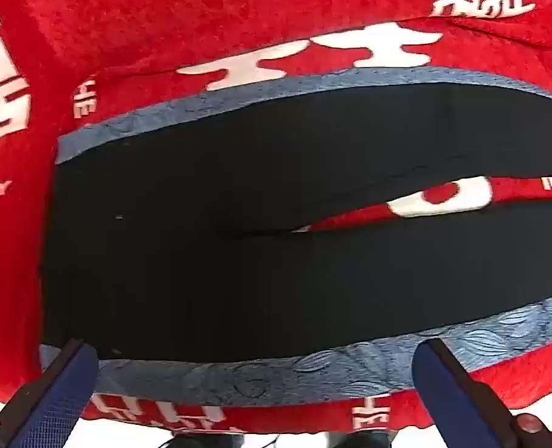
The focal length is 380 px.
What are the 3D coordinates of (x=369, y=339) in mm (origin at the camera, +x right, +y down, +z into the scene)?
(95, 116, 363)

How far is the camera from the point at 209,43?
20.05 inches

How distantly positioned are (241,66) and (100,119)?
231mm

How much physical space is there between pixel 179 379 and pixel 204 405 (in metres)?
0.04

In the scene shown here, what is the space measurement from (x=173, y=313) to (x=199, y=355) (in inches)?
2.18

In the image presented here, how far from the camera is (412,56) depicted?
0.47m

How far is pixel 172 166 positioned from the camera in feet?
1.54

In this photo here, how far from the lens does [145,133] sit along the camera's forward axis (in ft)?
1.63

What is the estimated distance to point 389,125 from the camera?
43.8cm

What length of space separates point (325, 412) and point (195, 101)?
0.43m

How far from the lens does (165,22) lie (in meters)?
0.48

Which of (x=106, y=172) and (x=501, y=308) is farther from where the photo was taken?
(x=106, y=172)

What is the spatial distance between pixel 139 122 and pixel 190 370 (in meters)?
0.35

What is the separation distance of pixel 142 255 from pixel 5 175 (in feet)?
1.10

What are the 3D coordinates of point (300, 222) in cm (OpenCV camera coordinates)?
(2.7, -0.2, 42.1)

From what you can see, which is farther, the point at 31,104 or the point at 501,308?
the point at 31,104

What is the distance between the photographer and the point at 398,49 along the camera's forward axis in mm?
476

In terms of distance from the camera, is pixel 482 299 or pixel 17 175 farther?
pixel 17 175

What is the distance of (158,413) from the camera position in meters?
0.41

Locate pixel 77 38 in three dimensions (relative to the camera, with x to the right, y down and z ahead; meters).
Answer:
(-0.313, -0.302, 0.499)

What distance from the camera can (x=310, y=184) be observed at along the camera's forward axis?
432 mm
